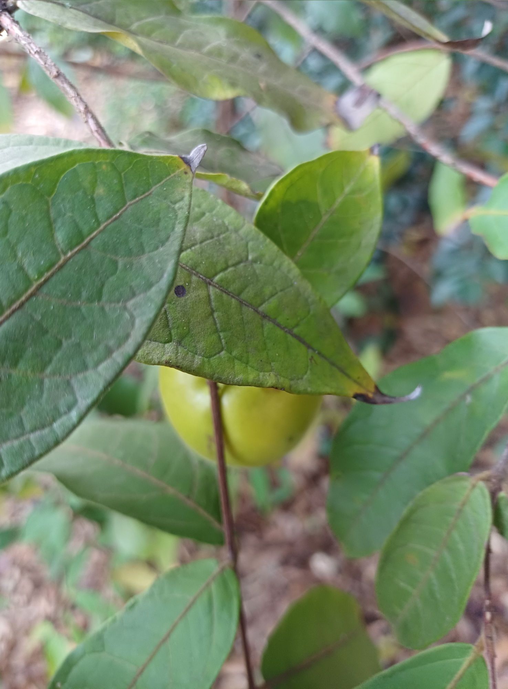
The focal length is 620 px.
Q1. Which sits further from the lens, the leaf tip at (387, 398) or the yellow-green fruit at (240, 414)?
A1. The yellow-green fruit

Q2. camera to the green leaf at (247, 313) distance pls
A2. 13cm

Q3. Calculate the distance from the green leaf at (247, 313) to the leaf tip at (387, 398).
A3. 4cm

